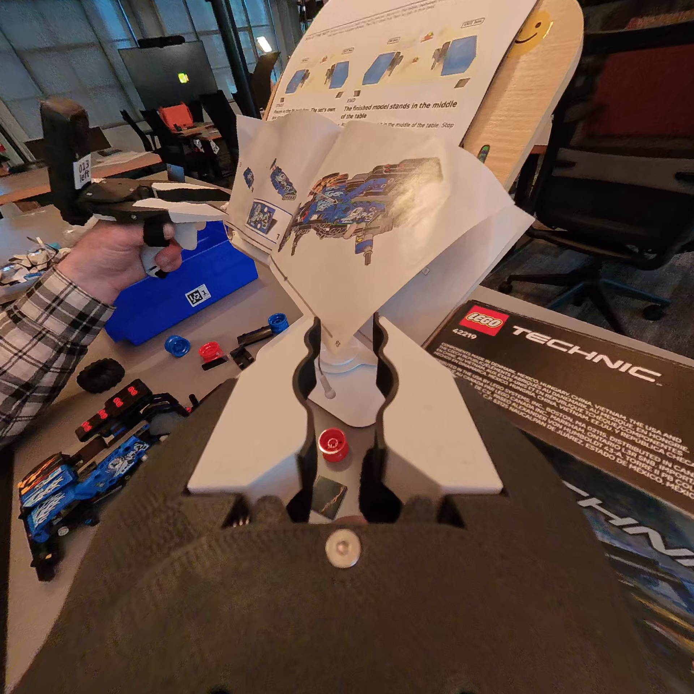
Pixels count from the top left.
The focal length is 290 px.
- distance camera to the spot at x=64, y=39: 4750 mm
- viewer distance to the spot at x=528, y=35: 179 mm
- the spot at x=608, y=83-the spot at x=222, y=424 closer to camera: The spot at x=222, y=424
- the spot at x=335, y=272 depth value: 183 mm
